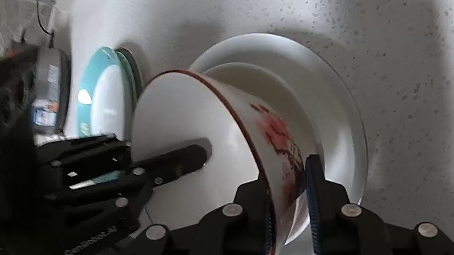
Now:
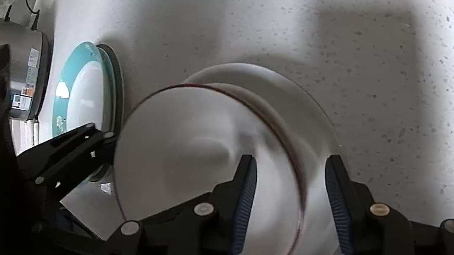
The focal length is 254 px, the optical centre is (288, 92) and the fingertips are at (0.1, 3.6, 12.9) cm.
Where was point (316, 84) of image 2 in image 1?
[326, 50]
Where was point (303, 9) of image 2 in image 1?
out of view
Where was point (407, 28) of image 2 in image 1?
out of view
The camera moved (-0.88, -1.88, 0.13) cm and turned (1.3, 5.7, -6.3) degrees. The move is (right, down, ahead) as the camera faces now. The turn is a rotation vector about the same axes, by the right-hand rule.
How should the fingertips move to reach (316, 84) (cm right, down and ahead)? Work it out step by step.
Match in image 1: (326, 50)
Lens distortion: small
Corrected for the turn = (326, 50) rotated by (-1.3, -5.7, 6.3) degrees = (304, 59)
Shift in y = 59 - 84 = -25 px
Pixels from centre = 59 - 92 = -33 px
Depth = (focal length * move down - pixels from centre * move ahead) / shift = (254 * (-1.88) - (-33) * 0.13) / (-25) = (-477.52 - (-4.29)) / (-25) = -473.23 / (-25) = 18.9 cm
Right of the camera = (x - centre x) * depth / focal length = (316 - 288) * 18.9 / 254 = 2.1 cm
Down from the camera = (y - centre y) * depth / focal length = (84 - 92) * 18.9 / 254 = -0.6 cm
From the fingertips = (right, down, depth) - fingertips = (2.1, -0.6, 18.9) - (0.1, 3.6, 12.9) = (2.0, -4.2, 6.0) cm
Between the fingers? no
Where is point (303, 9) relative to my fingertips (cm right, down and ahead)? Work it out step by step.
Match in image 1: out of view, so can't triangulate
Estimated depth ≈ 20.7 cm
Right of the camera ≈ 1.2 cm
Down from the camera ≈ -7.0 cm
From the fingertips = (right, down, depth) - fingertips = (1.2, -7.0, 20.7) - (0.1, 3.6, 12.9) = (1.1, -10.6, 7.8) cm
Between the fingers? no
